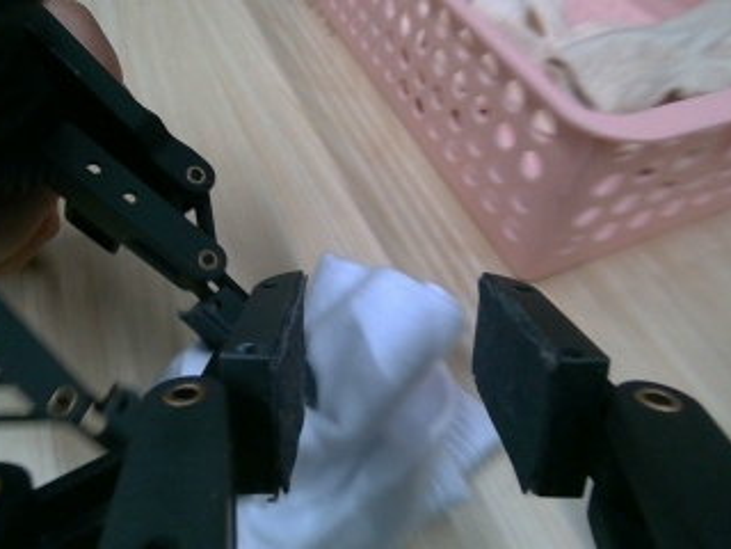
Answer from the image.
**Question:** Need depth of the spot at pixel (371,527) from the camera. In millimeters, please.
**Answer:** approx. 127 millimetres

**Question:** distance camera the spot at pixel (389,444)
In millimeters, please.
**Answer:** approx. 109 millimetres

**Question:** Is the spot at pixel (604,174) nearer than 340 millimetres to the camera or not? (yes/no)
**Answer:** yes

**Question:** Compute the norm of the vector from the spot at pixel (197,268) to the spot at pixel (389,444). In millimeters, please.
**Answer:** approx. 64 millimetres

**Question:** How far is the spot at pixel (197,268) from where the picture was taken? In millimeters, please.
**Answer:** approx. 125 millimetres

**Question:** Which has the larger depth value, the spot at pixel (711,357) or the spot at pixel (558,474)?
**Answer:** the spot at pixel (711,357)

**Question:** the depth at the spot at pixel (700,147)? In millimeters, please.
**Answer:** approx. 154 millimetres

